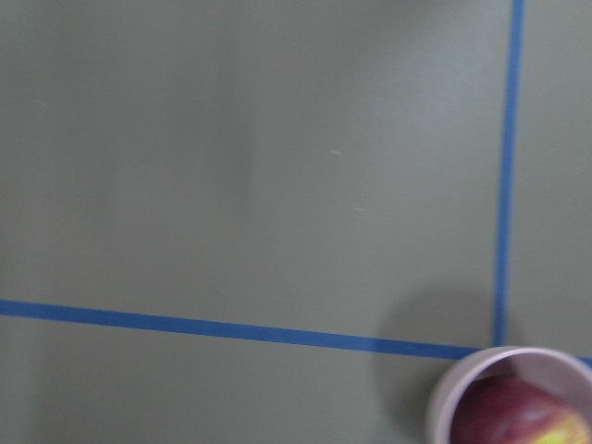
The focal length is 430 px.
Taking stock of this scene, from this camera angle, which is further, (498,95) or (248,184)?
(498,95)

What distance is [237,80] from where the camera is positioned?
0.290m

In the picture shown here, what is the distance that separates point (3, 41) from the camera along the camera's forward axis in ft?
0.895

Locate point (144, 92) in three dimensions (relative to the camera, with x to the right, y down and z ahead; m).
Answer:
(-0.100, -0.086, 0.283)

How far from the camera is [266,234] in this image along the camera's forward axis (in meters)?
0.292

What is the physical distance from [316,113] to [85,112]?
15.2cm

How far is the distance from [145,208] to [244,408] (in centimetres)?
14.9

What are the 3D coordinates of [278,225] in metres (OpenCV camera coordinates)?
(-0.012, 0.001, 0.293)

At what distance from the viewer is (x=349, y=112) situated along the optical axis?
0.299 meters

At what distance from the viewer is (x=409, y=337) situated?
30.4 cm

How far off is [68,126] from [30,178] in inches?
1.62

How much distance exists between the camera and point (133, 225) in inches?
11.08

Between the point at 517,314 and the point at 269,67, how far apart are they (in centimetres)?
25.1

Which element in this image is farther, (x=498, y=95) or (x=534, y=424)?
(x=498, y=95)

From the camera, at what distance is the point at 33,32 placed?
0.903 feet

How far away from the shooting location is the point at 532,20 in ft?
1.037

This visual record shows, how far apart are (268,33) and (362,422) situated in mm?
276

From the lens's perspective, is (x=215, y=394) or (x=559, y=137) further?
(x=559, y=137)

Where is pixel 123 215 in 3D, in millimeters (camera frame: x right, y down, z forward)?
(-113, -6, 281)

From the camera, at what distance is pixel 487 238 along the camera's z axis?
1.021 feet

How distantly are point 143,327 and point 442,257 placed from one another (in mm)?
211
